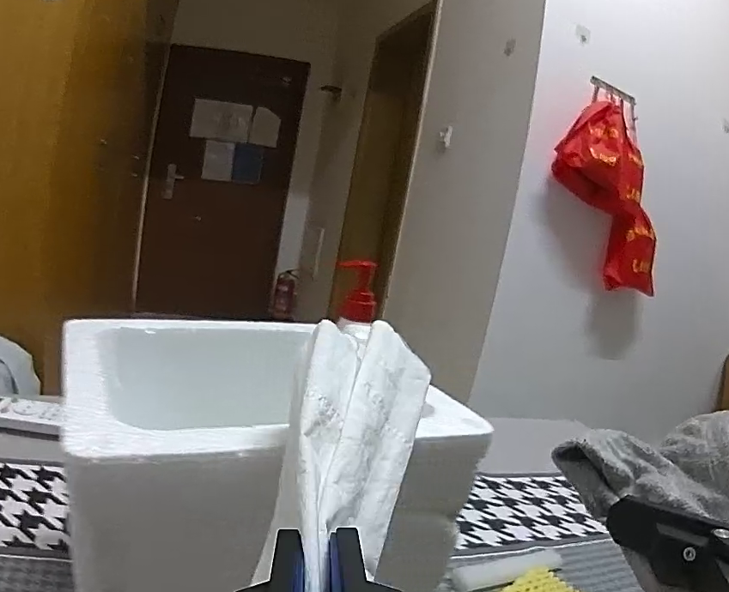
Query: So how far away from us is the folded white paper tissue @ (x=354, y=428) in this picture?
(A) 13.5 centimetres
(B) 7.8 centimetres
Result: (A) 13.5 centimetres
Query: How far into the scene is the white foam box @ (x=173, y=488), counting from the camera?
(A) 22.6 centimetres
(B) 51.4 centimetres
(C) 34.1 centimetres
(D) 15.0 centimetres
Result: (D) 15.0 centimetres
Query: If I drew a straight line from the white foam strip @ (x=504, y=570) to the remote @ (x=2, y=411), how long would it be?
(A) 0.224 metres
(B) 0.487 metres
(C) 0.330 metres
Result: (B) 0.487 metres
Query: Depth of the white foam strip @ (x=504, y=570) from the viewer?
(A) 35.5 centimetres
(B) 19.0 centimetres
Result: (A) 35.5 centimetres
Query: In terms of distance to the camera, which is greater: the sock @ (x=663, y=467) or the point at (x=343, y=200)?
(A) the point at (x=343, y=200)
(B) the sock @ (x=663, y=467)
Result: (A) the point at (x=343, y=200)
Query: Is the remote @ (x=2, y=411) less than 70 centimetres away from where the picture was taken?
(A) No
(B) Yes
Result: (B) Yes
